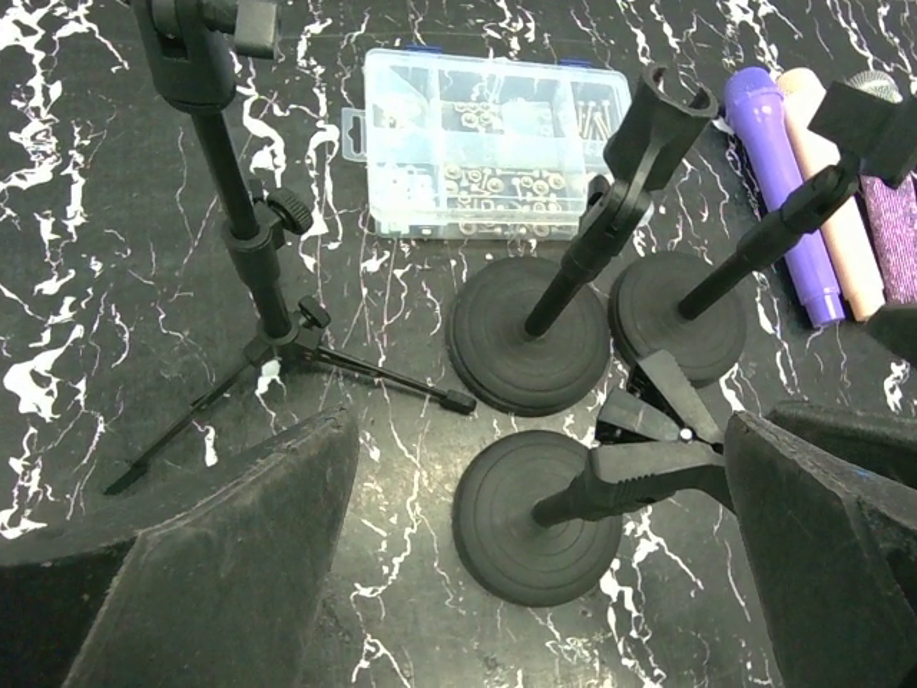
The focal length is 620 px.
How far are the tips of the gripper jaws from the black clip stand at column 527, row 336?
275 mm
